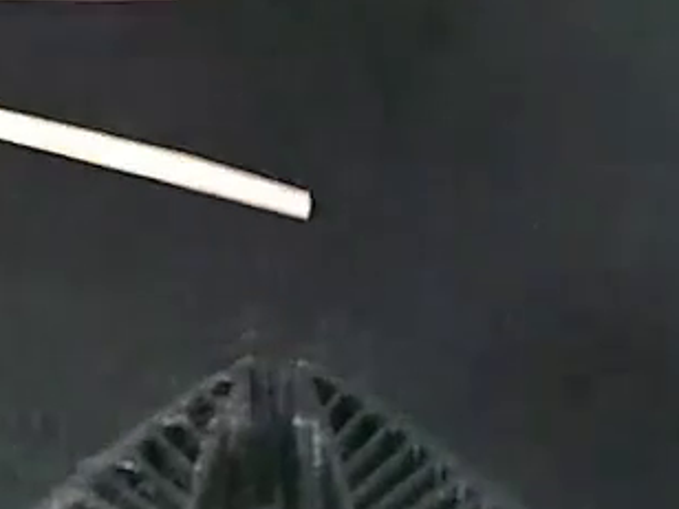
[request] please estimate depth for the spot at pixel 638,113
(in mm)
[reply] 215 millimeters
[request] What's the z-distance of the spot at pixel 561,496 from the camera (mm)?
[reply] 195 millimeters
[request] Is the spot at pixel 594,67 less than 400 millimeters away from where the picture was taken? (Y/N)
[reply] Y
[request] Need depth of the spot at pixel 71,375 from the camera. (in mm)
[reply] 201 millimeters
